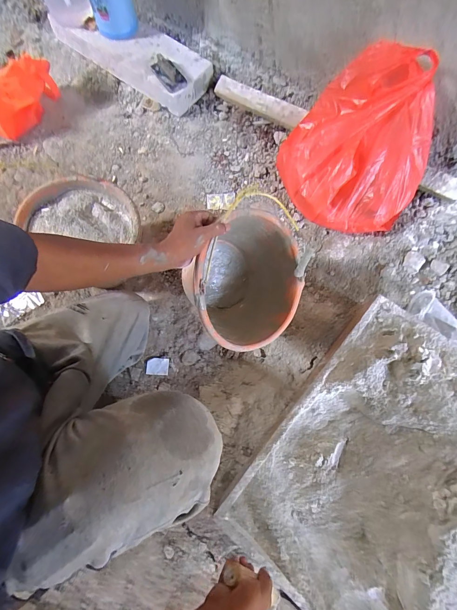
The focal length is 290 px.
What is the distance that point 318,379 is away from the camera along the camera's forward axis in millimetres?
653

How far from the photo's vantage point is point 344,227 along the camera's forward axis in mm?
824

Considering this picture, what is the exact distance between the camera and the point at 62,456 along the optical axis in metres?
0.329

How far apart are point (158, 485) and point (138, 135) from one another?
1.164 metres

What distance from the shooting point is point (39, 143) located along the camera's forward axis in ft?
3.460

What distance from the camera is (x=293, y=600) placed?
539 mm

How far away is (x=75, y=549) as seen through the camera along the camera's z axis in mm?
267

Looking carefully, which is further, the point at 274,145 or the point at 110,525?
the point at 274,145

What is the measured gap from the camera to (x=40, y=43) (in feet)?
4.138

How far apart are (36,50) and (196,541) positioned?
190.2 centimetres

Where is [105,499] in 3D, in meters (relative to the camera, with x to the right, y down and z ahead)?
(-0.116, 0.184, 0.276)

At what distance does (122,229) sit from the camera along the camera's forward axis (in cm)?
72.8

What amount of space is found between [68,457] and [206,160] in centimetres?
95.0

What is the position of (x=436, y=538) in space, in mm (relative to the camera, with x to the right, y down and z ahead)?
(379, 427, 532)

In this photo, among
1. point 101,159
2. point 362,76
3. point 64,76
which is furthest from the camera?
point 64,76

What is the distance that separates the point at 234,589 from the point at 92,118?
1447 mm

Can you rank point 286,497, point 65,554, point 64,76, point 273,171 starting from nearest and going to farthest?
point 65,554 < point 286,497 < point 273,171 < point 64,76

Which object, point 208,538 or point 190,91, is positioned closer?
point 208,538

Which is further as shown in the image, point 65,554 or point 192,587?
point 192,587

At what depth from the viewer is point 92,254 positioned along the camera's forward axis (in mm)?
456

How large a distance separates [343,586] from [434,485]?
0.878 feet

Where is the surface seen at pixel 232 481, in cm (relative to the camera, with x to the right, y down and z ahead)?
(1.0, 41.7, 68.9)

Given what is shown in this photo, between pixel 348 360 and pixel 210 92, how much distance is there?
1.075 meters
